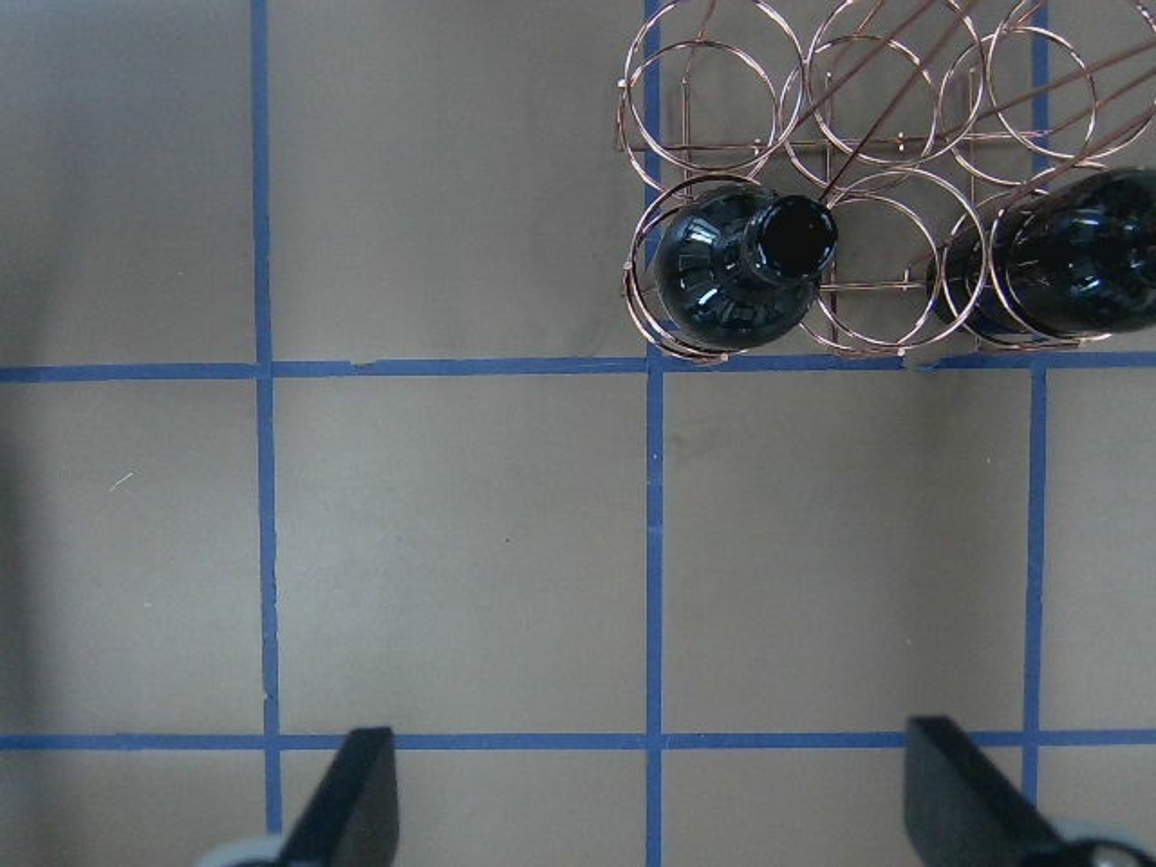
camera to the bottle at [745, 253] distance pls The depth is 28.1 centimetres.
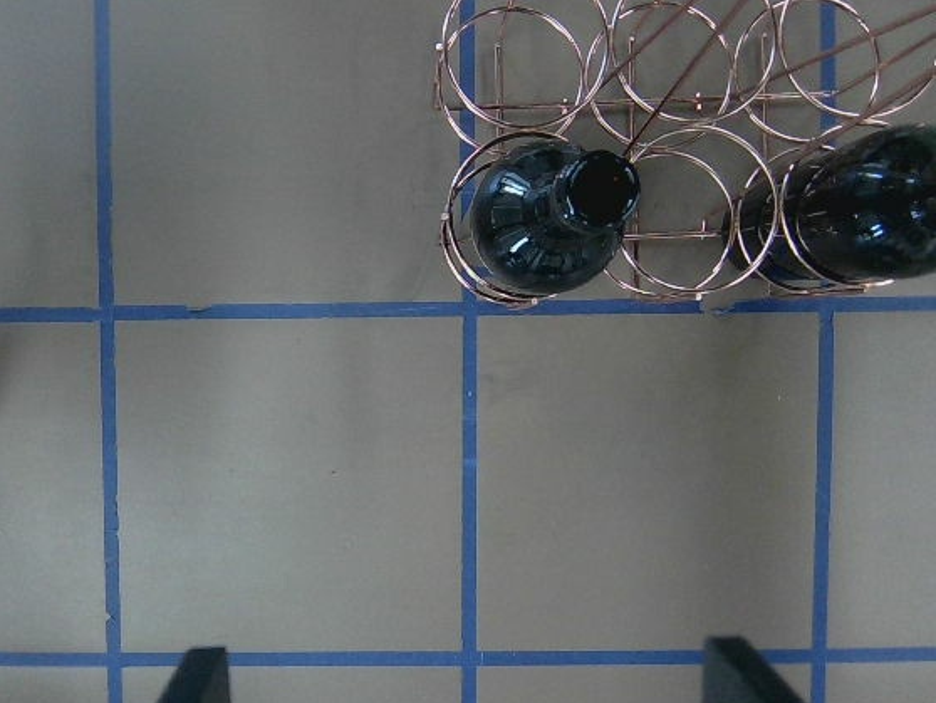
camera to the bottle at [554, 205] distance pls The depth is 28.0 centimetres.
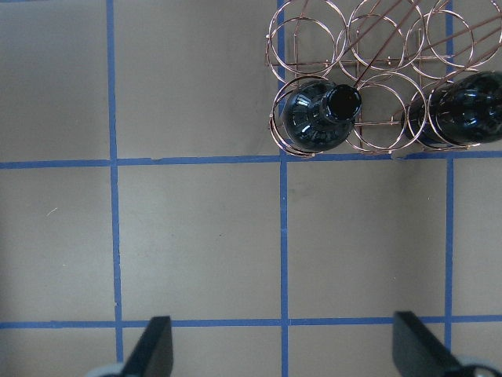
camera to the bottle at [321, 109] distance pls The depth is 27.7 centimetres.
